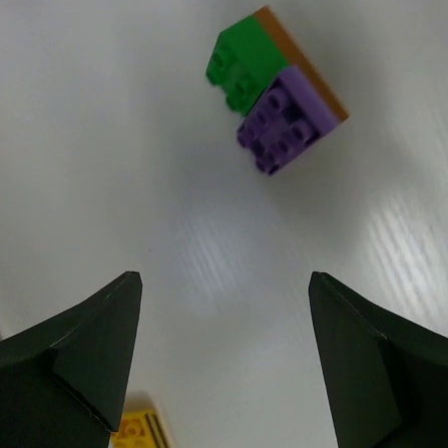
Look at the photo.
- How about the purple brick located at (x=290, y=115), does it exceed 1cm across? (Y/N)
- Y
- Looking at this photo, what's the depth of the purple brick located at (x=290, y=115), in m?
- 0.167m
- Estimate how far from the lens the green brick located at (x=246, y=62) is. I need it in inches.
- 6.7in
